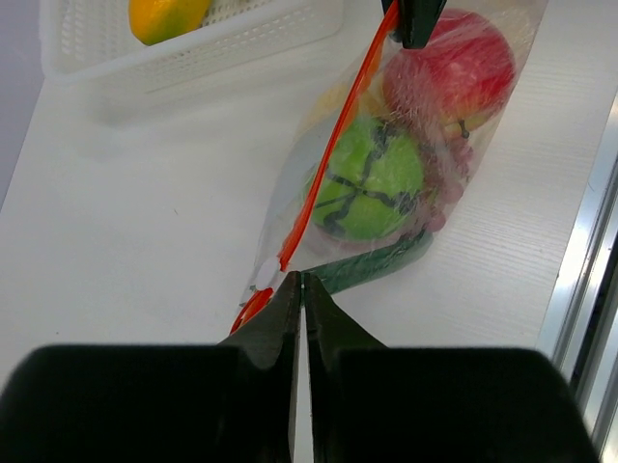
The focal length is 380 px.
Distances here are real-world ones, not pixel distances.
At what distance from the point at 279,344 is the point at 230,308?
0.344 m

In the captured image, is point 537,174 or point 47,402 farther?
point 537,174

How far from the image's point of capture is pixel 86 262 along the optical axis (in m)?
0.486

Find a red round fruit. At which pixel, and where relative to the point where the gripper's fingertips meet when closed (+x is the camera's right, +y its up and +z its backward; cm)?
(449, 68), offset (7.6, 10.8, -4.9)

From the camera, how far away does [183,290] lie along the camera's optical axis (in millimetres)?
431

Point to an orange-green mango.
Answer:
[164,13]

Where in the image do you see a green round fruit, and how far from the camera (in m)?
(372, 182), 0.209 m

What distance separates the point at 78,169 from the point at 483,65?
515 mm

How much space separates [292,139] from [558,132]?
250 mm

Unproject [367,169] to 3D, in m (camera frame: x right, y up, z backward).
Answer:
(0.031, 0.036, -0.207)

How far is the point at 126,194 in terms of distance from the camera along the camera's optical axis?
0.477m

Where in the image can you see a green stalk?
(378, 262)

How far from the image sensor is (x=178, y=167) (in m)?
0.454

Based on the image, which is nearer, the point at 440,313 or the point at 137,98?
the point at 440,313

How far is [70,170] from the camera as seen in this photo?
1.694ft

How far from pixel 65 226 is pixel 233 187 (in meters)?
0.263

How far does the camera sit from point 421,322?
1.120 feet

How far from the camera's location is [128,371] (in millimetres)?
32

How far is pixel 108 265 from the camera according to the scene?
0.474m

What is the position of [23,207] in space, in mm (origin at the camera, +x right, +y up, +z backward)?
(-416, 39, -540)

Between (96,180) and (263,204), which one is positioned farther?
(96,180)
